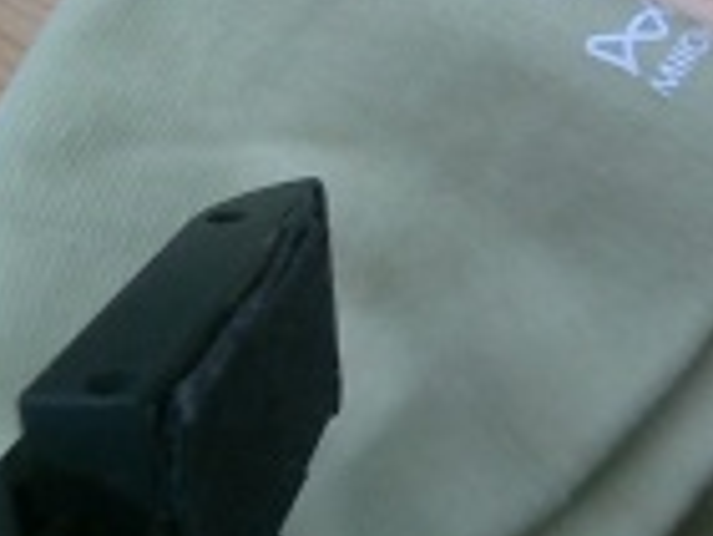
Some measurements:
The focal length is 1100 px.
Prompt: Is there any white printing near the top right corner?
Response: Yes, there is.

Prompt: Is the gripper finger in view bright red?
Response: No, it's black.

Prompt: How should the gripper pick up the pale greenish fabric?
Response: Pinch a fold of it gently and lift slowly so it doesn't slip or snag.

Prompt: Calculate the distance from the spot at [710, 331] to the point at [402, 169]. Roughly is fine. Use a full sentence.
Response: Taking depth into account, the spot at [710, 331] and the point at [402, 169] are 36 mm apart.

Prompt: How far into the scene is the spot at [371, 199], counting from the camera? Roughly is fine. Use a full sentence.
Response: Seen from the camera, the spot at [371, 199] lies at a depth of 112 mm.

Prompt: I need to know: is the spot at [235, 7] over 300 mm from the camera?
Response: no

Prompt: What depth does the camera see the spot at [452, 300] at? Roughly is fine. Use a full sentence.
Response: The camera sees the spot at [452, 300] at a depth of 110 mm.

